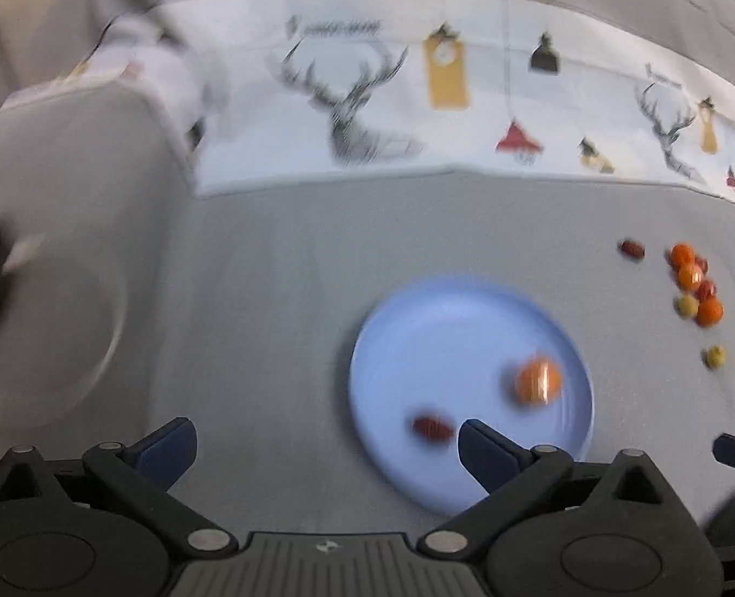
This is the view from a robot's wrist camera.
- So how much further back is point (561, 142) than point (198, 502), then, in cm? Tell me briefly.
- by 30.2 cm
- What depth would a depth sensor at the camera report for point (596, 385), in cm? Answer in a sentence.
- I'd estimate 31.0 cm.
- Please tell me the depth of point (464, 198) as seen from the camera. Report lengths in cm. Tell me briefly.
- 45.2 cm.
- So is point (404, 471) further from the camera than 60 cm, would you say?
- no
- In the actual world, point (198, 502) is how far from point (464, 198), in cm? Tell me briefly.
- Just about 40.7 cm.
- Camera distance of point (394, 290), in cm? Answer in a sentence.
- Its depth is about 36.1 cm.
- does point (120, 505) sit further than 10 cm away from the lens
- no
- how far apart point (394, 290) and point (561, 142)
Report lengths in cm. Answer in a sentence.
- That's roughly 40.3 cm.
